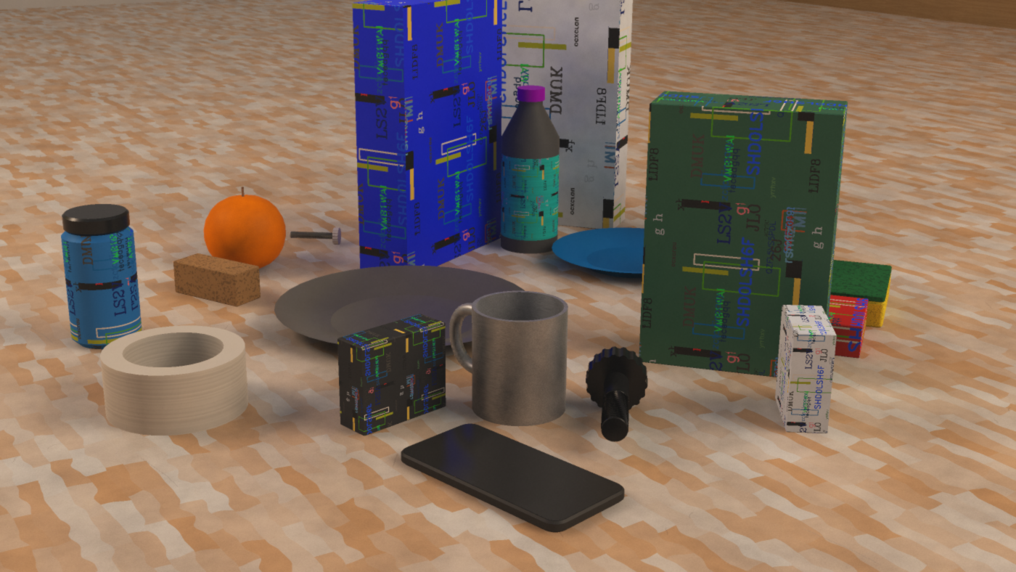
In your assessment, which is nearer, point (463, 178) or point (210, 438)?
point (210, 438)

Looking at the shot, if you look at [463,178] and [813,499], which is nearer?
[813,499]

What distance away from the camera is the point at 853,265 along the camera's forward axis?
1277mm

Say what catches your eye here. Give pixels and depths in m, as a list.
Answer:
- plate [383,299]: 1.250 m

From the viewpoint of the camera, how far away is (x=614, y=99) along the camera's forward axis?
1.461 meters

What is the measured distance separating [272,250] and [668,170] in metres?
0.468

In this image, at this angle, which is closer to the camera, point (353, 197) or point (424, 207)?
point (424, 207)

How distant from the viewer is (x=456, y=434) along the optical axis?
945mm

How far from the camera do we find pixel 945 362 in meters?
1.113

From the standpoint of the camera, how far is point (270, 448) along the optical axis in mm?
939

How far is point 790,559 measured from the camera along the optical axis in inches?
31.25

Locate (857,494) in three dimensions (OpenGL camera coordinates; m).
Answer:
(0.237, -0.142, -0.876)

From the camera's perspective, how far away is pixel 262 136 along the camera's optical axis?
201.3cm

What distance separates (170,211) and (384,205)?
0.388m

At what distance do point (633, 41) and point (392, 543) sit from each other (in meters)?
2.484

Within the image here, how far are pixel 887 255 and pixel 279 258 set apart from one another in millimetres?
665

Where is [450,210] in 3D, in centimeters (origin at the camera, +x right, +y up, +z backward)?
(-6.1, 8.1, -137.1)

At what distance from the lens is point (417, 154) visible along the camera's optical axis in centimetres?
130.1
